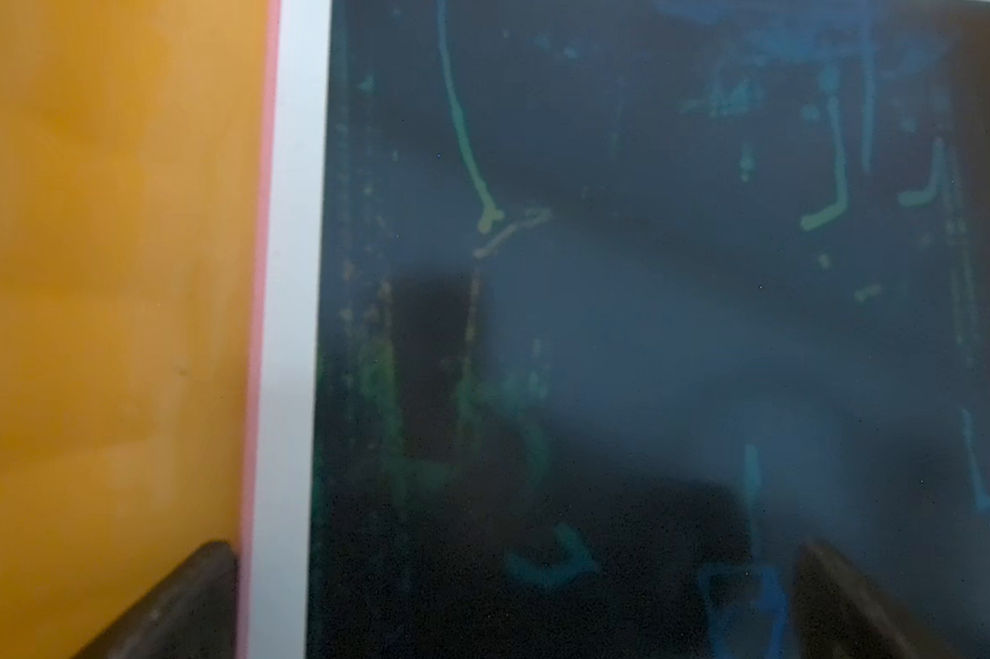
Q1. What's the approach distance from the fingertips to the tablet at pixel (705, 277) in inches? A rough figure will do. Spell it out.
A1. one inch

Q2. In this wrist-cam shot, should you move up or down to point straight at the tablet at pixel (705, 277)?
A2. up

